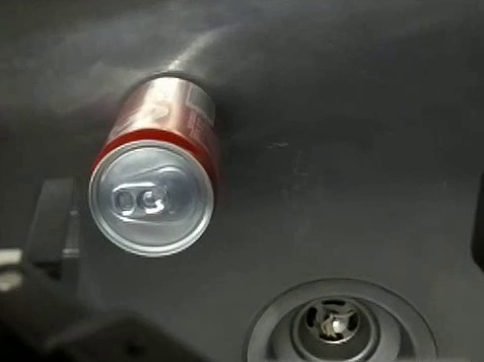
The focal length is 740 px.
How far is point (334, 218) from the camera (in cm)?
42.0
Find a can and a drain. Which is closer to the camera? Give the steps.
Can: at (154, 165), depth ≈ 31.4 cm
Drain: at (335, 320), depth ≈ 44.3 cm
Depths: 31.4 < 44.3
Closer: can
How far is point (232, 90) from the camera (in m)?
0.405
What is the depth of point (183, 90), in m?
0.379
